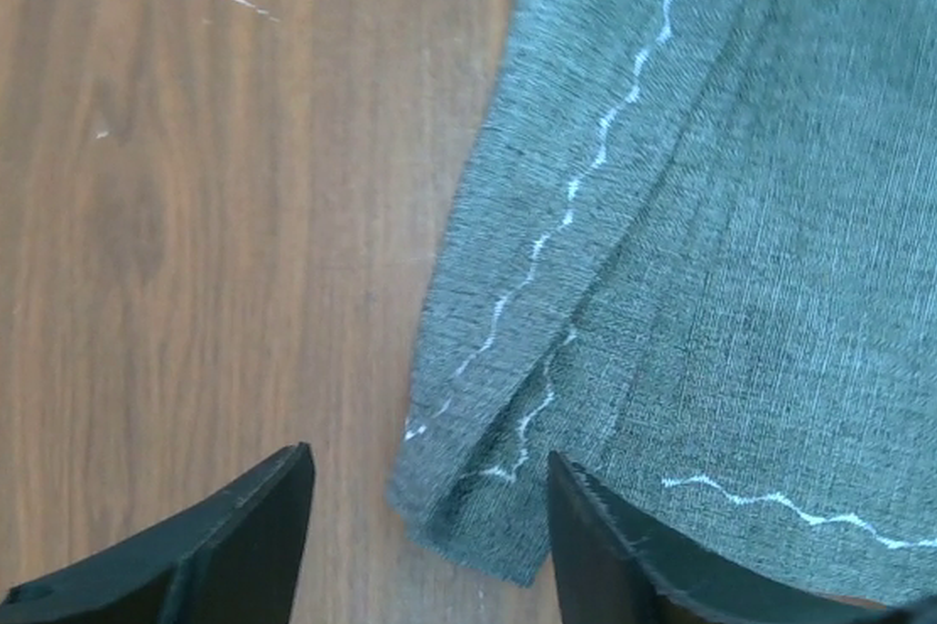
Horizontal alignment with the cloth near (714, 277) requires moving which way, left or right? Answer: right
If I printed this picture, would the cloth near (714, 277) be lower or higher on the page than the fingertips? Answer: higher
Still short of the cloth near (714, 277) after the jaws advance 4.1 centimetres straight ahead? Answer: yes
